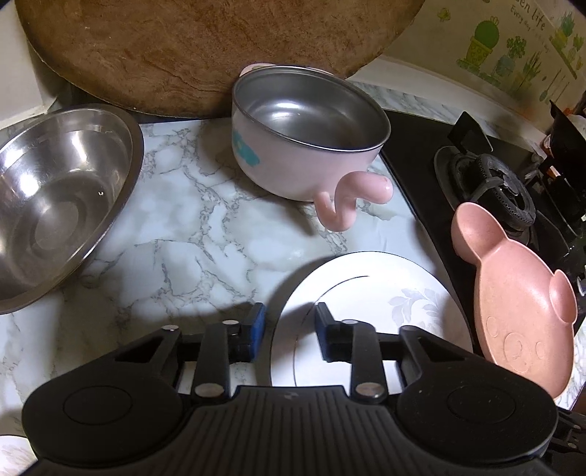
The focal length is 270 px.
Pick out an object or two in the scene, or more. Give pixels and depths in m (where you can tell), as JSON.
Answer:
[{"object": "steel mixing bowl", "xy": [55, 198]}, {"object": "wooden board", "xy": [205, 48], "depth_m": 0.186}, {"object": "pink handled bowl", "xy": [304, 136]}, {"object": "pink bear plate", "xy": [520, 315], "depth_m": 0.199}, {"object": "stove", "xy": [487, 183], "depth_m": 0.205}, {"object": "marble counter", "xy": [183, 234], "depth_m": 0.189}]

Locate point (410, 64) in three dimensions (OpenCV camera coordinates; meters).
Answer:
(0.209, -0.312, 0.369)

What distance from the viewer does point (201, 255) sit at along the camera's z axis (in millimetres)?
184

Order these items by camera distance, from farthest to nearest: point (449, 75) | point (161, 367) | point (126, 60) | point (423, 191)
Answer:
point (449, 75), point (423, 191), point (126, 60), point (161, 367)

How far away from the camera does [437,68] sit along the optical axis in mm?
379

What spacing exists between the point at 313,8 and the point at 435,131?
265 millimetres

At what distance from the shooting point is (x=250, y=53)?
0.680 feet

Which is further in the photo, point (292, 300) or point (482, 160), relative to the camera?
point (482, 160)

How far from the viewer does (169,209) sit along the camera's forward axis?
19.7cm

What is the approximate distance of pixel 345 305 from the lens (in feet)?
0.590

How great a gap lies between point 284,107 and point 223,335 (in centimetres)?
20.8

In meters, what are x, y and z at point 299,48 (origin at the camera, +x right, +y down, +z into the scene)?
(0.008, -0.189, 0.217)

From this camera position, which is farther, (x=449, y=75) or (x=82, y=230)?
(x=449, y=75)

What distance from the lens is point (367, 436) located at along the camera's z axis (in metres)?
0.044

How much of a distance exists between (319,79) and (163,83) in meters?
0.145

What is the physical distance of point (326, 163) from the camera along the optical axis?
0.162 metres

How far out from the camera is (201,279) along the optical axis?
0.175 meters

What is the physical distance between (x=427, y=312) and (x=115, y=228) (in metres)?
0.247
